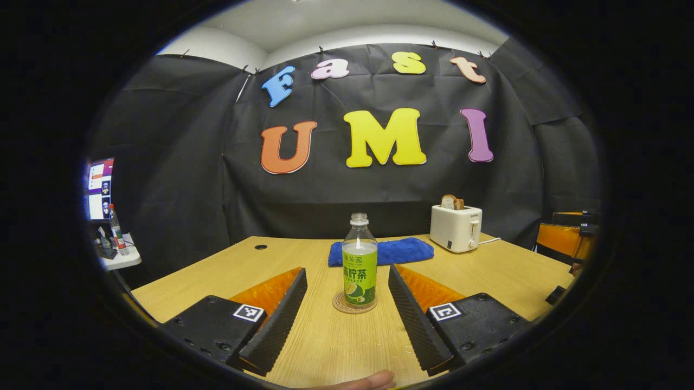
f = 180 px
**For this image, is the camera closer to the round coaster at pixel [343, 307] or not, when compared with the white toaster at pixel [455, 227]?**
Yep

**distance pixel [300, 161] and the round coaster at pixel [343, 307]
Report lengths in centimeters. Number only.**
61.3

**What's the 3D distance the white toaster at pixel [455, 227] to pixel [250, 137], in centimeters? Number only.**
96.4

